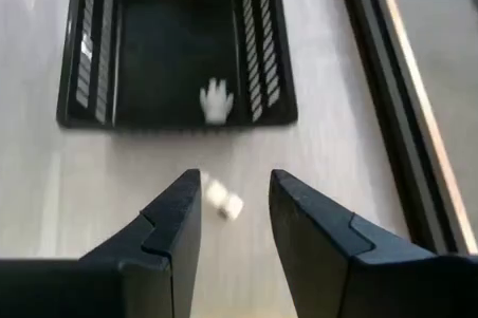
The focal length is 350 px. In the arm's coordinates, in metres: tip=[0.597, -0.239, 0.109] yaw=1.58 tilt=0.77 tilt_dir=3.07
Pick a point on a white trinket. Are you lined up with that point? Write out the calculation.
White trinket: at (221, 200)
Spot straight below the gripper: (216, 230)
Error right in the picture ≈ 0.002 m
Error up in the picture ≈ 0.017 m
Picture right, in the arm's axes = (cos(yaw), sin(yaw)) = (cos(1.58), sin(1.58)) = (-0.009, 1.000)
Picture up, in the arm's axes = (-sin(yaw), cos(yaw)) = (-1.000, -0.009)
Move = error right × picture right + error up × picture up = 0.002 × (-0.009, 1.000) + 0.017 × (-1.000, -0.009) = (-0.017, 0.002) m
Target = tip + move = (0.597, -0.239) + (-0.017, 0.002) = (0.580, -0.237) m
Length of the move = √((-0.017)² + 0.002²) = 0.017 m
Lined up (within 0.02 m)? 0.017 < 0.02, so yes
